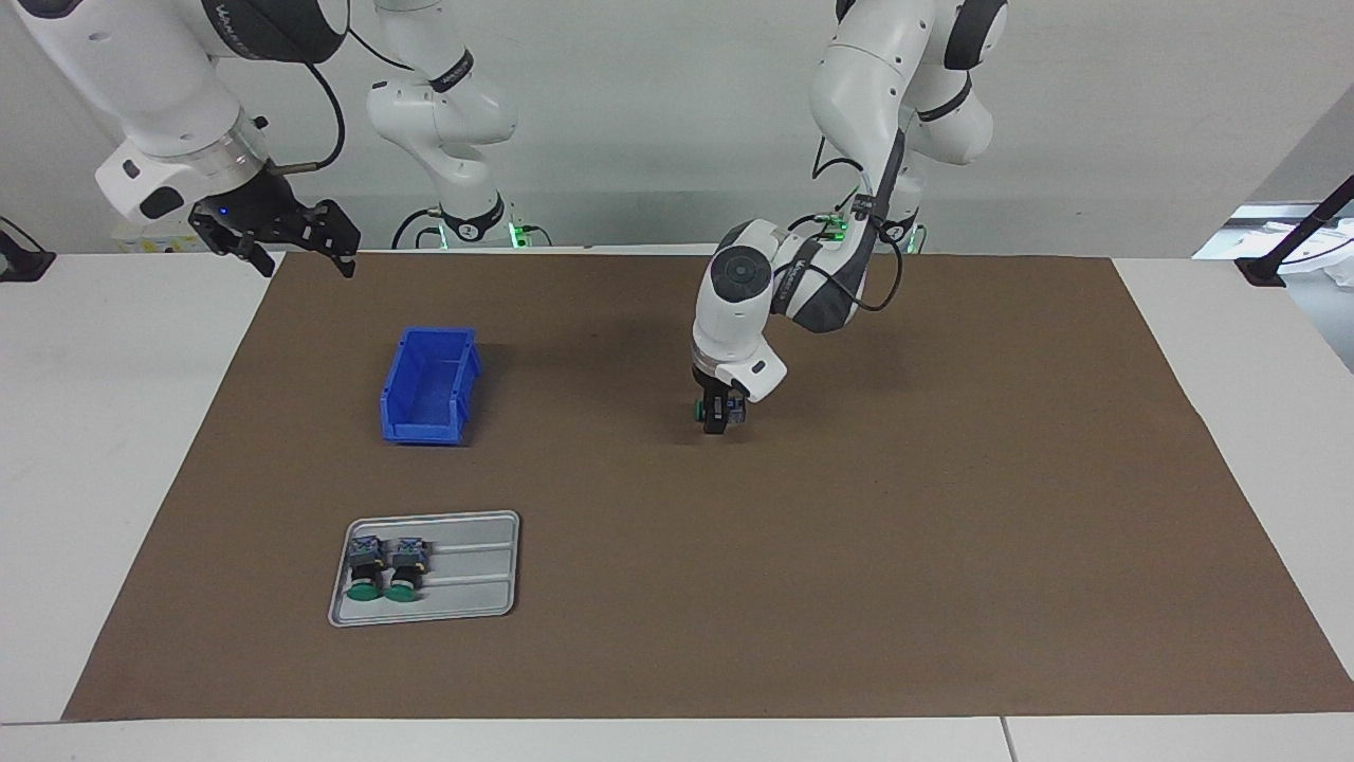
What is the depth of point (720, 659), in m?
0.82
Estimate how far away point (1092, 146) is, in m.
1.83
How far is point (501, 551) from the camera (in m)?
0.90
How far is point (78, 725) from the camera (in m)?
0.77
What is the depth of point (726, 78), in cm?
161.9
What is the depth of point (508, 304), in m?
1.17
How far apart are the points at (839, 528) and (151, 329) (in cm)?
118.5
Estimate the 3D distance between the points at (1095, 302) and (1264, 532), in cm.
45.4
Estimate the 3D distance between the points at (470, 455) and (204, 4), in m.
0.64
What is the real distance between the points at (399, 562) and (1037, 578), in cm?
86.1
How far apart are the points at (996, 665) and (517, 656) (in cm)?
60.5
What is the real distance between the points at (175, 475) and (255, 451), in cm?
11.0
